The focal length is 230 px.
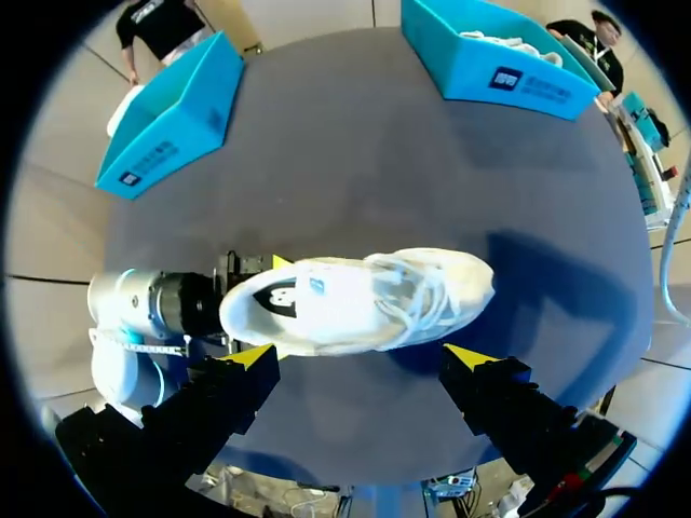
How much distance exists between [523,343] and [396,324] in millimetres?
226

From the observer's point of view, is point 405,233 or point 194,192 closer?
point 405,233

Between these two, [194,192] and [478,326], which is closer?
[478,326]

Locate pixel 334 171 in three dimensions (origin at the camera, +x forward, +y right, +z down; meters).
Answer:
(0.300, -0.037, -0.133)

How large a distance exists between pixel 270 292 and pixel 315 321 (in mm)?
95

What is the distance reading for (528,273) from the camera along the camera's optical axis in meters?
0.26

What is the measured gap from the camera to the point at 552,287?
0.26 metres

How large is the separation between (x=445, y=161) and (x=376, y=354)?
283mm

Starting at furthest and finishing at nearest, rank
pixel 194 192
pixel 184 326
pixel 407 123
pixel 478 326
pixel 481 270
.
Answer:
pixel 194 192 > pixel 407 123 > pixel 478 326 > pixel 481 270 > pixel 184 326

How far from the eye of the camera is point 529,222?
26.8cm

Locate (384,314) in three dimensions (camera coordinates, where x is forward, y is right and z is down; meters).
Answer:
(0.191, 0.021, 0.042)

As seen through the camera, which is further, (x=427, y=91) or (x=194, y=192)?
(x=194, y=192)

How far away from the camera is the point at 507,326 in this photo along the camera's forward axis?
0.853ft

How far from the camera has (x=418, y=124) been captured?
29.5 cm

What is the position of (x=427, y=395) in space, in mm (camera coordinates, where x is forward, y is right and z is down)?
(262, 90, 176)

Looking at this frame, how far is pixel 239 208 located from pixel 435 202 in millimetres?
289

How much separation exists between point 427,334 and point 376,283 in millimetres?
76

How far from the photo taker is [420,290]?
19.4 cm

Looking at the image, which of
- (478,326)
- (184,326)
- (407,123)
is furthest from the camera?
(407,123)

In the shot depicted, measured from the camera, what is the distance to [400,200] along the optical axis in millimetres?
288

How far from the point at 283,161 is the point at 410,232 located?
0.22 meters

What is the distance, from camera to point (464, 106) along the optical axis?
0.955 feet

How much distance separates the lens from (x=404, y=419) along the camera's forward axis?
261 millimetres
